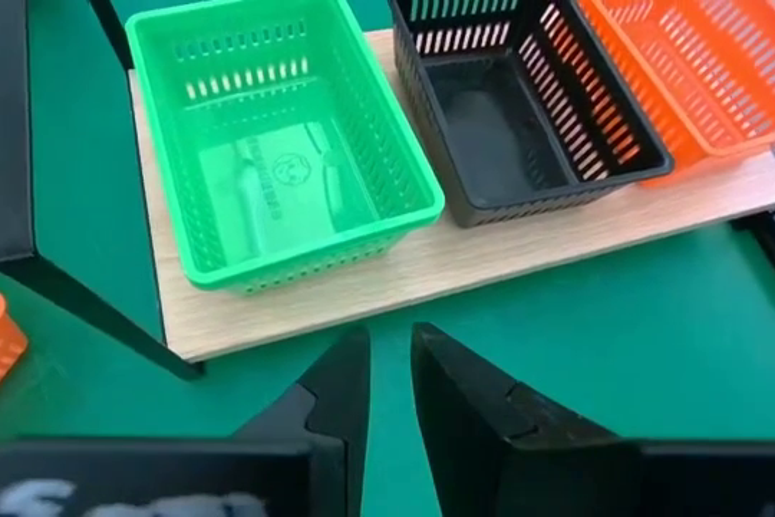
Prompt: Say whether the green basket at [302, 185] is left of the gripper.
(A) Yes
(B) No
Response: (A) Yes

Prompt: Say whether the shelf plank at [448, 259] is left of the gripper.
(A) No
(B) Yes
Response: (A) No

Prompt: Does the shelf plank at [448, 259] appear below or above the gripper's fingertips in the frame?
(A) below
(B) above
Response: (B) above

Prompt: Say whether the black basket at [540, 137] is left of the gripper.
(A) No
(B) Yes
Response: (A) No

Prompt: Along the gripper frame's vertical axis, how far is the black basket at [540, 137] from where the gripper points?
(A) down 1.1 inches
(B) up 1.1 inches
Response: (B) up 1.1 inches

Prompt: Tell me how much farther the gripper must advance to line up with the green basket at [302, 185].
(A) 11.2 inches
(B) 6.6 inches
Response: (B) 6.6 inches

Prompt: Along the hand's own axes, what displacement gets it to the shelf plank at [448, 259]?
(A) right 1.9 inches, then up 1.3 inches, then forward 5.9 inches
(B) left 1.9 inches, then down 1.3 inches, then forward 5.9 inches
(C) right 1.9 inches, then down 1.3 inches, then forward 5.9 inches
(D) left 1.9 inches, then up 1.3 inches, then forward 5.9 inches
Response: (C) right 1.9 inches, then down 1.3 inches, then forward 5.9 inches

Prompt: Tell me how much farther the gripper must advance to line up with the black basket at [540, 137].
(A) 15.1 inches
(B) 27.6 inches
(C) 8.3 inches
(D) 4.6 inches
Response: (C) 8.3 inches

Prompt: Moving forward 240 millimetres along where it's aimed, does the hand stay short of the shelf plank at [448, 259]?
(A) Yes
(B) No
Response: (B) No

